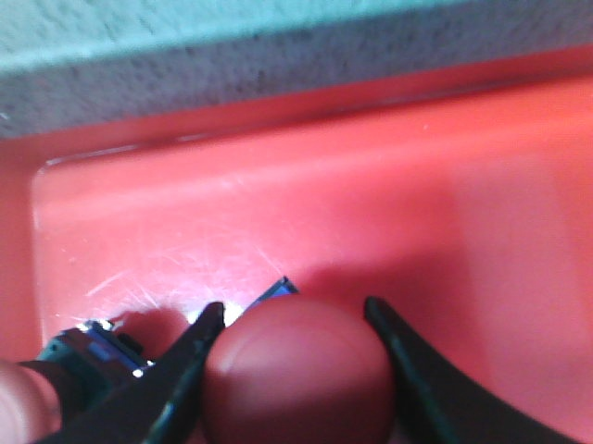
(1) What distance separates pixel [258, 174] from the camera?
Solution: 0.195 metres
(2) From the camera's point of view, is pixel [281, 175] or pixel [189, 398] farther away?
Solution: Pixel [281, 175]
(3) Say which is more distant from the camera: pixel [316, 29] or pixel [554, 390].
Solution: Pixel [554, 390]
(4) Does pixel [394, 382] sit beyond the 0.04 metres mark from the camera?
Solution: Yes
